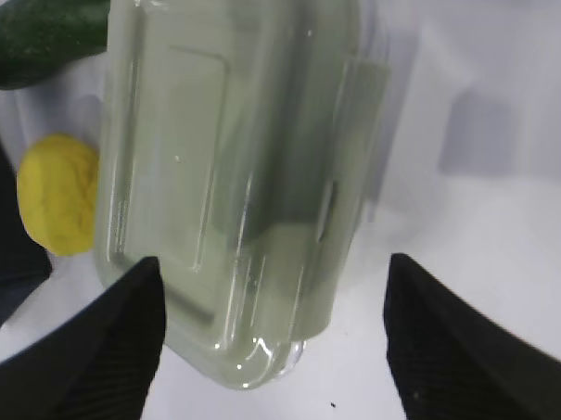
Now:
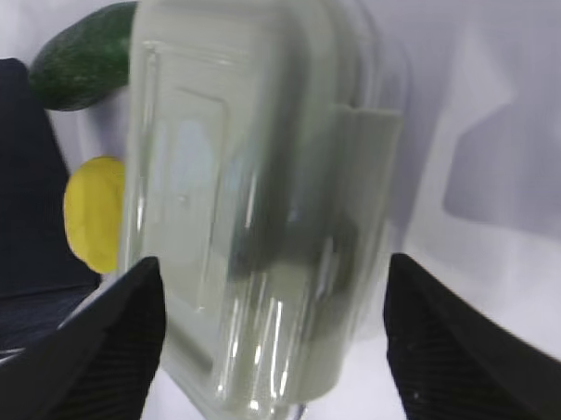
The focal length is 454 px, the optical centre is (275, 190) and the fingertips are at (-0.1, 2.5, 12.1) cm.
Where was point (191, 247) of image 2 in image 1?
[188, 208]
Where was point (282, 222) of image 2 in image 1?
[283, 183]
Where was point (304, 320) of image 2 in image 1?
[303, 275]
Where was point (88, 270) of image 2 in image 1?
[45, 254]
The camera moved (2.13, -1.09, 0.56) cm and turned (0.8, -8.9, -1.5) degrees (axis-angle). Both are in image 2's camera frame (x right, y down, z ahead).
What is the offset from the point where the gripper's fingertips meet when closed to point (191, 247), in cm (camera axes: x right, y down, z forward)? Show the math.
Same point in image 1: (188, 208)
Lens distortion: small
Corrected for the turn = (188, 208) rotated by (-0.8, 8.9, 1.5) degrees = (259, 213)
Parallax in x = 259 - 191 = 68 px
Pixels from centre = 259 - 275 = -16 px
Depth = (focal length * move right - pixels from centre * move ahead) / parallax = (454 * 2.13 - (-16) * 0.56) / 68 = (967.02 - (-8.96)) / 68 = 975.98 / 68 = 14.4 cm
Right of the camera = (x - centre x) * depth / focal length = (191 - 275) * 14.4 / 454 = -2.7 cm
Down from the camera = (y - centre y) * depth / focal length = (247 - 190) * 14.4 / 454 = 1.8 cm
From the fingertips = (right, down, depth) - fingertips = (-2.7, 1.8, 14.4) - (-0.1, 2.5, 12.1) = (-2.6, -0.7, 2.3) cm
Between the fingers? no
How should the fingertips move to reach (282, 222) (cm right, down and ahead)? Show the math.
Same point in image 1: (283, 183)
Lens distortion: small
Corrected for the turn = (283, 183) rotated by (-0.8, 8.9, 1.5) degrees = (354, 190)
Parallax in x = 354 - 282 = 72 px
Pixels from centre = 354 - 275 = 79 px
Depth = (focal length * move right - pixels from centre * move ahead) / parallax = (454 * 2.13 - 79 * 0.56) / 72 = (967.02 - 44.24) / 72 = 922.78 / 72 = 12.8 cm
Right of the camera = (x - centre x) * depth / focal length = (282 - 275) * 12.8 / 454 = 0.2 cm
Down from the camera = (y - centre y) * depth / focal length = (222 - 190) * 12.8 / 454 = 0.9 cm
From the fingertips = (right, down, depth) - fingertips = (0.2, 0.9, 12.8) - (-0.1, 2.5, 12.1) = (0.3, -1.6, 0.7) cm
Between the fingers? maybe
